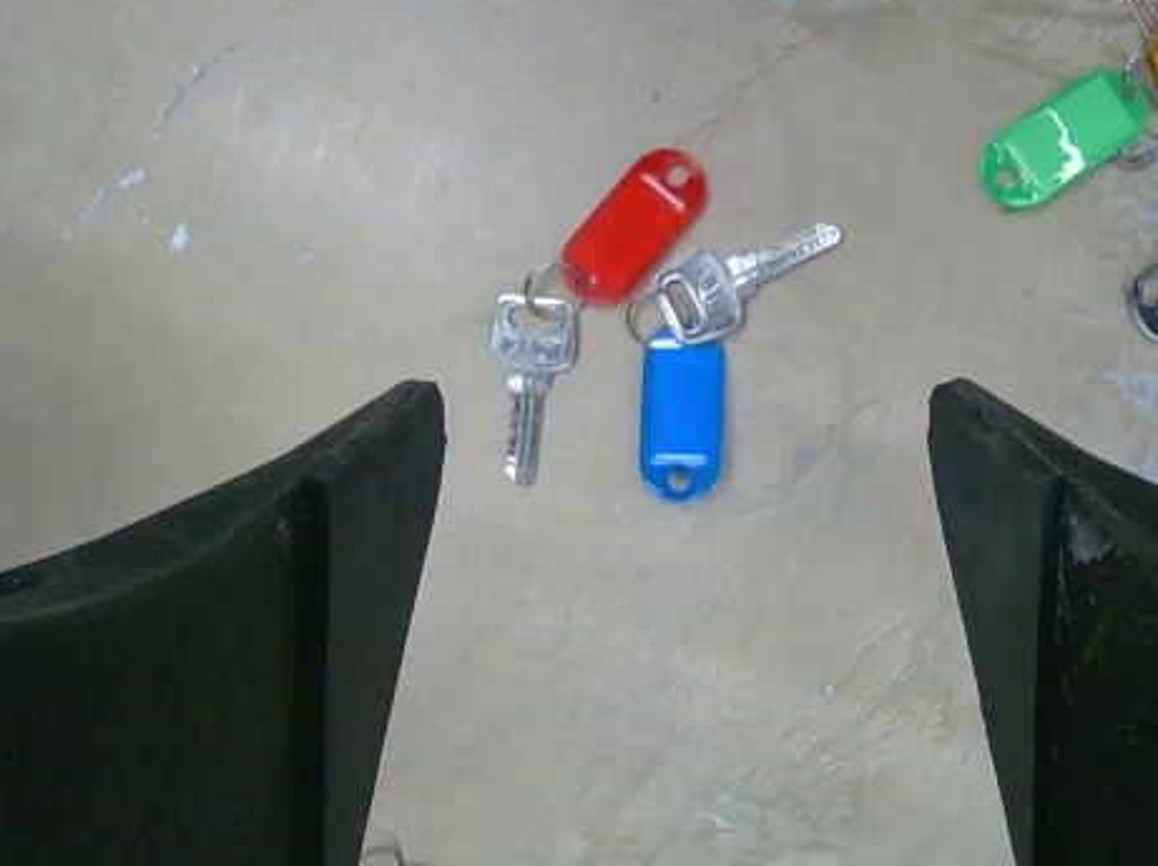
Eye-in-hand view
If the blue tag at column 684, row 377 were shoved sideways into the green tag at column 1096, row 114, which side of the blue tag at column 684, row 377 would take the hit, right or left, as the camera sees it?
right
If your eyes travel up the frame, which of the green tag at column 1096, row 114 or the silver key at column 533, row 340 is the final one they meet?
the green tag
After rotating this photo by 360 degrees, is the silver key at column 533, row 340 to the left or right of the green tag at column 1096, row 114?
left
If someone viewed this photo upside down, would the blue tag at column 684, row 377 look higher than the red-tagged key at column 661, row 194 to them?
yes
